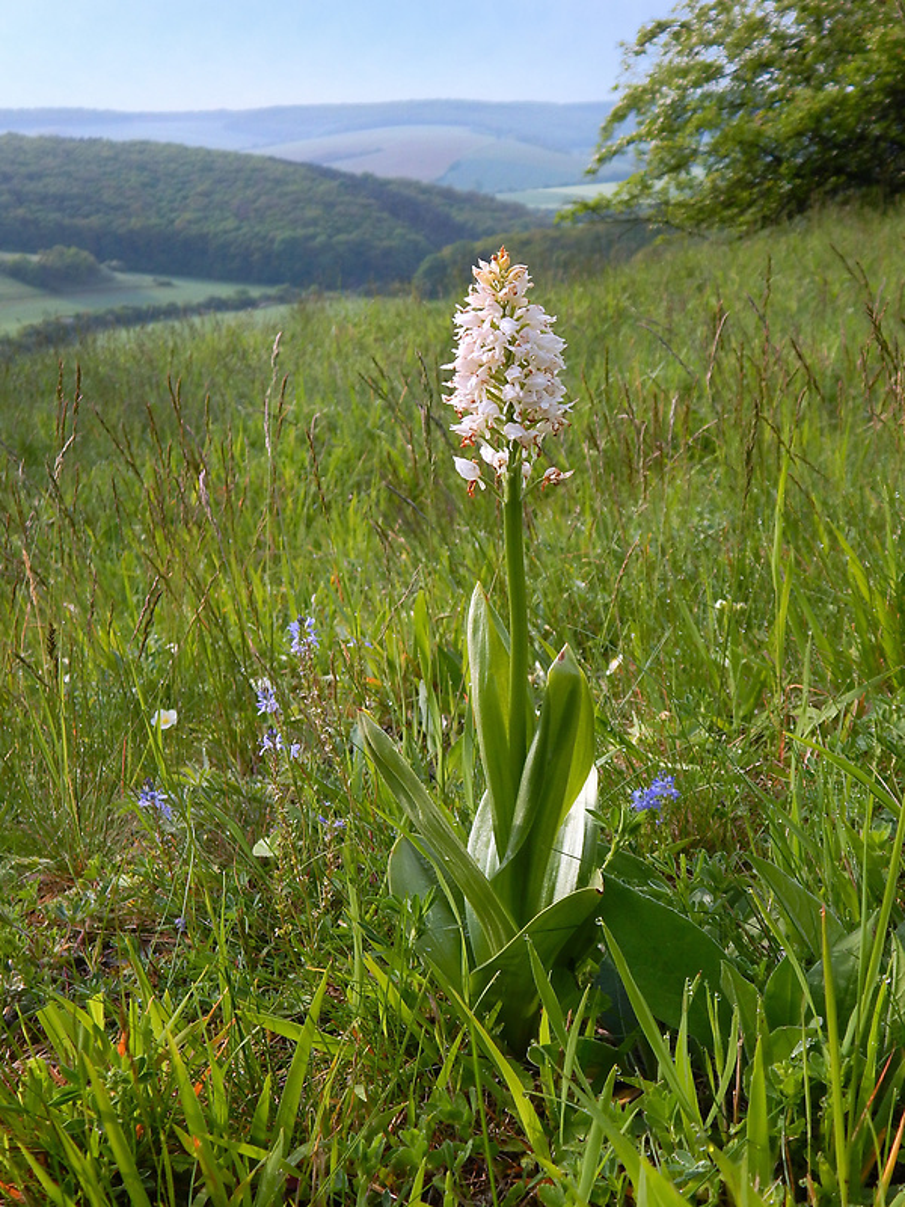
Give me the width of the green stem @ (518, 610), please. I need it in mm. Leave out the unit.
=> 7
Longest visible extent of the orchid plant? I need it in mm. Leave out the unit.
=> 355
